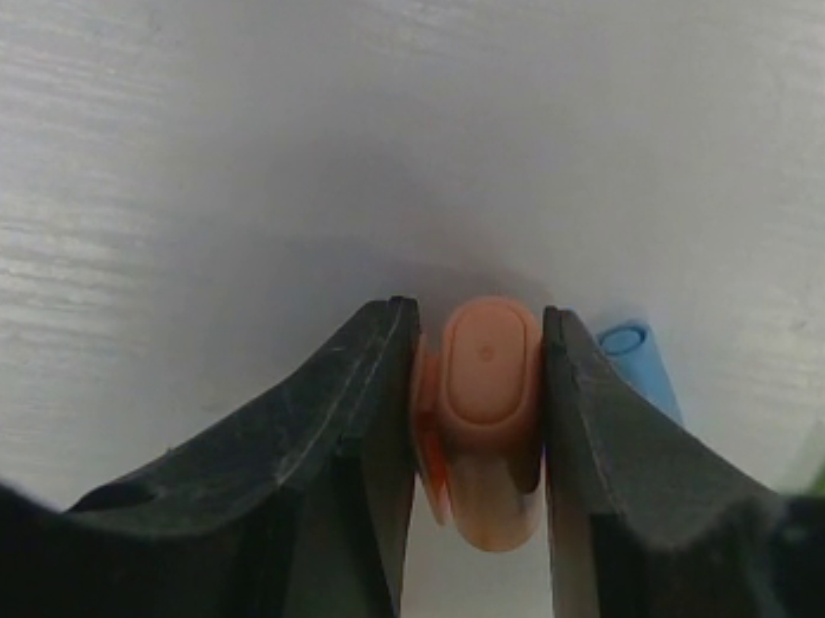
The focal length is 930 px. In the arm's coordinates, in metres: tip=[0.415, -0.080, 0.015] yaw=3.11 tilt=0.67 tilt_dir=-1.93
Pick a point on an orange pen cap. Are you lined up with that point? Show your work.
Orange pen cap: at (491, 384)
Where the gripper would land if lowered vertically: (479, 320)
Offset right in the picture ≈ -0.004 m
Offset up in the picture ≈ 0.002 m
Picture right, in the arm's axes = (cos(yaw), sin(yaw)) = (cos(3.11), sin(3.11)) = (-1.000, 0.032)
Picture up, in the arm's axes = (-sin(yaw), cos(yaw)) = (-0.032, -1.000)
Move = offset right * picture right + offset up * picture up = -0.004 * (-1.000, 0.032) + 0.002 * (-0.032, -1.000) = (0.004, -0.002) m
Target = tip + move = (0.415, -0.080) + (0.004, -0.002) = (0.419, -0.082) m
Distance to move = sqrt(0.004^2 + (-0.002)^2) = 0.004 m
Lined up (within 0.02 m)? 0.004 < 0.02, so yes
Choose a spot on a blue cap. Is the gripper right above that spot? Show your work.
Blue cap: at (638, 349)
Where the gripper would land if lowered vertically: (479, 320)
Offset right in the picture ≈ 0.026 m
Offset up in the picture ≈ -0.006 m
Picture right, in the arm's axes = (cos(yaw), sin(yaw)) = (cos(3.11), sin(3.11)) = (-1.000, 0.032)
Picture up, in the arm's axes = (-sin(yaw), cos(yaw)) = (-0.032, -1.000)
Move = offset right * picture right + offset up * picture up = 0.026 * (-1.000, 0.032) + (-0.006) * (-0.032, -1.000) = (-0.026, 0.007) m
Target = tip + move = (0.415, -0.080) + (-0.026, 0.007) = (0.389, -0.073) m
Distance to move = sqrt((-0.026)^2 + 0.007^2) = 0.027 m
Lined up (within 0.02 m)? 0.027 >= 0.02, so no
